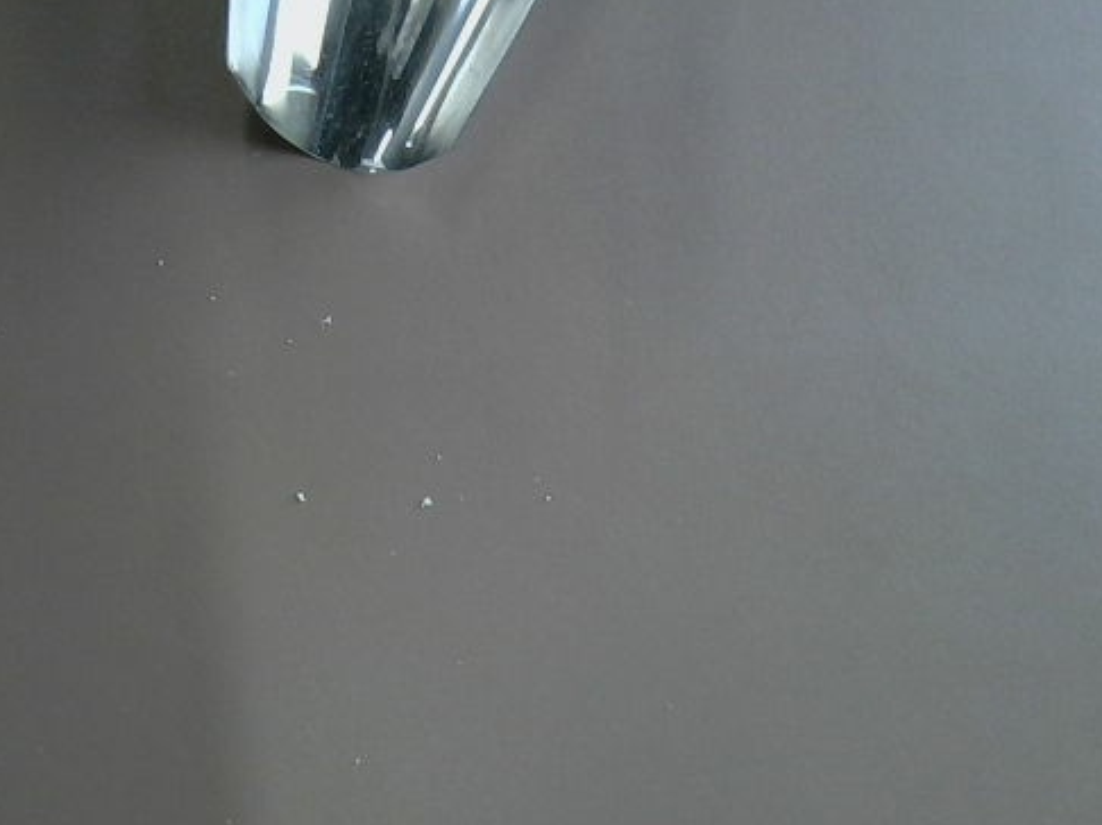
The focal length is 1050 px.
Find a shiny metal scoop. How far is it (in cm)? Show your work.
Position in the image: (370, 28)
Opposite edges: (227, 45), (509, 45)
Apparent size = 509 - 227 = 282 px
Actual size ≈ 8.2 cm
Distance = focal length · actual size / apparent size = 1050 · 8.2 / 282 = 30.5 cm
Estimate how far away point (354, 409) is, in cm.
32.9
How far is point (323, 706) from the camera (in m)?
0.340
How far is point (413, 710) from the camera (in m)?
0.341
